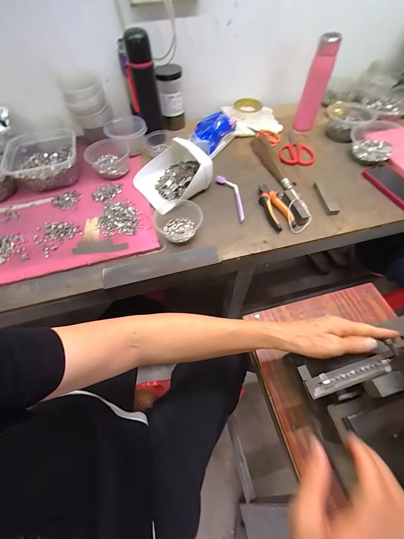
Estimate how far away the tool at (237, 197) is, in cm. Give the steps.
Edges: (217, 175), (243, 220)
Real size parallel to the image plane ≈ 13.4 cm
Apparent size = sqrt((243 - 217)^2 + (220 - 175)^2) = 52 px
Focal length ≈ 220 px
Distance = focal length * real size / apparent size = 220 * 13.4 / 52 = 56.7 cm
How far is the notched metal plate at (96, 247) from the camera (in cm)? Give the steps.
Edges: (72, 249), (128, 245)
Real size parallel to the image plane ≈ 12.7 cm
Apparent size = sqrt((128 - 72)^2 + (249 - 245)^2) = 56 px
Distance = focal length * real size / apparent size = 220 * 12.7 / 56 = 49.9 cm
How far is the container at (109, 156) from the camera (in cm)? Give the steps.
Edges: (84, 158), (129, 158)
Real size parallel to the image plane ≈ 12.6 cm
Apparent size = 129 - 84 = 45 px
Distance = focal length * real size / apparent size = 220 * 12.6 / 45 = 61.6 cm
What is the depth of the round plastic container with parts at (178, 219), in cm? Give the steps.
Edges: (153, 220), (203, 220)
Real size parallel to the image plane ≈ 11.8 cm
Apparent size = 203 - 153 = 50 px
Distance = focal length * real size / apparent size = 220 * 11.8 / 50 = 51.9 cm
